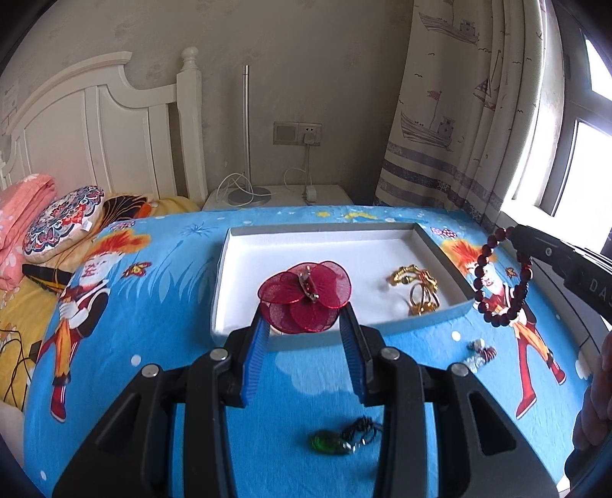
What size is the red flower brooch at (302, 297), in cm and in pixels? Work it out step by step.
Real size ~ 4.3 cm
Edges: (261, 301), (350, 294)
Size in the image = sqrt((350 - 261)**2 + (301 - 294)**2) = 89 px
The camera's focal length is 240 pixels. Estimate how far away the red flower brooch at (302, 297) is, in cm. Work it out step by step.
Depth = focal length * real size / size in the image = 240 * 4.3 / 89 = 11.6 cm
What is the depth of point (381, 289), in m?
0.27
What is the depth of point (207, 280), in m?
0.27
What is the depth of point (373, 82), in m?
0.69
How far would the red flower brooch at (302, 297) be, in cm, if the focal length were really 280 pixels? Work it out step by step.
Depth = focal length * real size / size in the image = 280 * 4.3 / 89 = 13.5 cm
